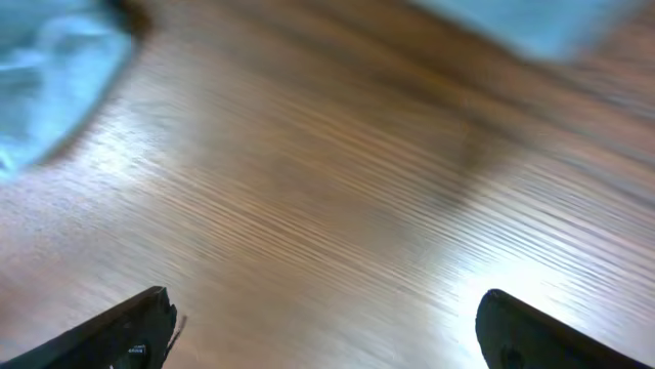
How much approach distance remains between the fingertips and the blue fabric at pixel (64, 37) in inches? 2.5
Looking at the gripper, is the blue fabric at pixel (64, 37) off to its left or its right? left
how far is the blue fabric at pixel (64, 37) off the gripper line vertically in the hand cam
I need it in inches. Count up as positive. 2.7
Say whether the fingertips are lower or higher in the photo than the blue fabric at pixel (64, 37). lower
